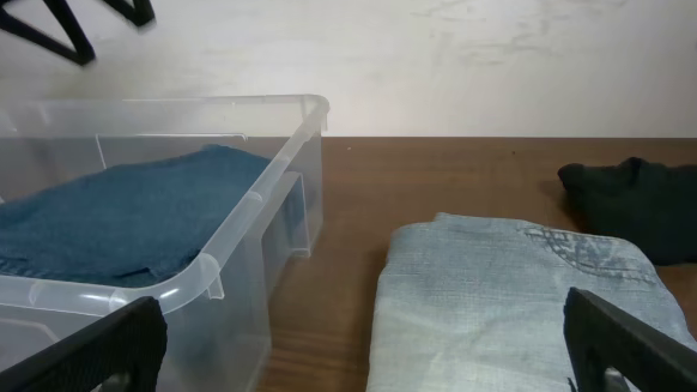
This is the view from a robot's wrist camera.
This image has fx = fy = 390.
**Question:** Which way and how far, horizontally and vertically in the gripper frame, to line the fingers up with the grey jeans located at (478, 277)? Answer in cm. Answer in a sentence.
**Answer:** Aligning the claw with the grey jeans located at (478, 277) in the gripper's own frame takes 9 centimetres to the right and 11 centimetres down.

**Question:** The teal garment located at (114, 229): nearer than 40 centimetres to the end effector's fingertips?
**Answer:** Yes

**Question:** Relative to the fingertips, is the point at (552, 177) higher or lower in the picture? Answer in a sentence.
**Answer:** The point at (552, 177) is higher in the picture.

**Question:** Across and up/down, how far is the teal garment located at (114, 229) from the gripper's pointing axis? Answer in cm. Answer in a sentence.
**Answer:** It's 20 centimetres to the left and 11 centimetres down.

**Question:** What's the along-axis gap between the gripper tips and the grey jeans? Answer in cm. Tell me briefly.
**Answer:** Approx. 15 centimetres.

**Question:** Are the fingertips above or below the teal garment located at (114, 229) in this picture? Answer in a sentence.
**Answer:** In the picture, the fingertips are below the teal garment located at (114, 229).

